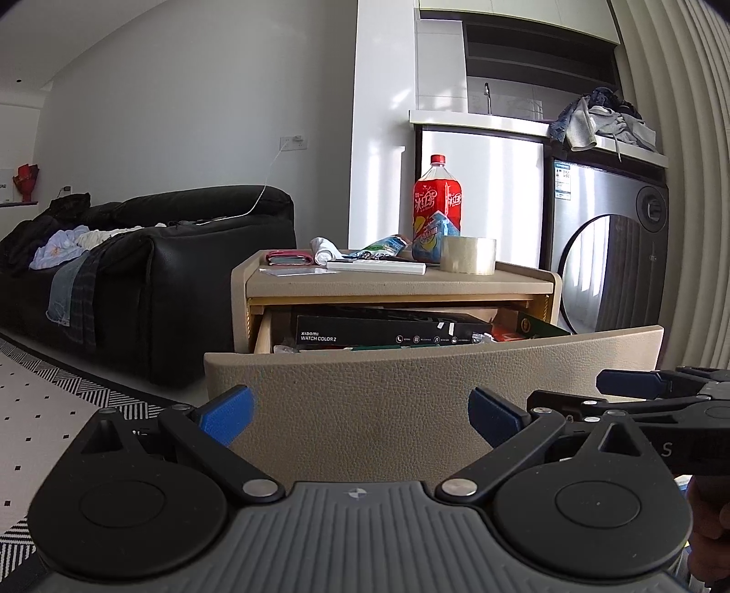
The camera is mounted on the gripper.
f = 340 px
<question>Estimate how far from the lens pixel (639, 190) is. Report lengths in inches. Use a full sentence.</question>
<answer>The depth of pixel (639, 190) is 36.0 in.</answer>
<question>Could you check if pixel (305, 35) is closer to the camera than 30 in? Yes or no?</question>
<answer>No</answer>
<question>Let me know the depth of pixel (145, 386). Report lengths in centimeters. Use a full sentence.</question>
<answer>Seen from the camera, pixel (145, 386) lies at a depth of 92.9 cm.</answer>
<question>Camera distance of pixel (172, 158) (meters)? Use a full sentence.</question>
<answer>Looking through the camera, pixel (172, 158) is about 1.922 m away.</answer>
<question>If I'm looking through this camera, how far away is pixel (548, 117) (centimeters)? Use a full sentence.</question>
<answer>Measured from the camera, pixel (548, 117) is 146.1 cm away.</answer>
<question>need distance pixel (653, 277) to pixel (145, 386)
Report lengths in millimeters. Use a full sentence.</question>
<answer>The 3D distance between pixel (653, 277) and pixel (145, 386) comes to 1893 mm.</answer>
